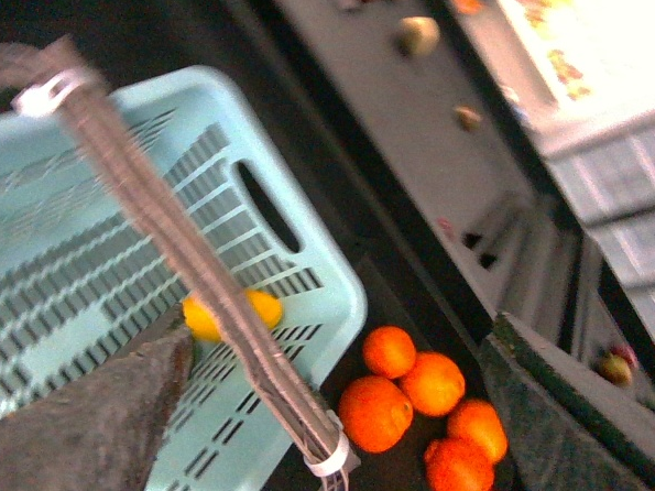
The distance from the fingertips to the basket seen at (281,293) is 39.8 centimetres.
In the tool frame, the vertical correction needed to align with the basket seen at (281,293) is 23.8 centimetres down.
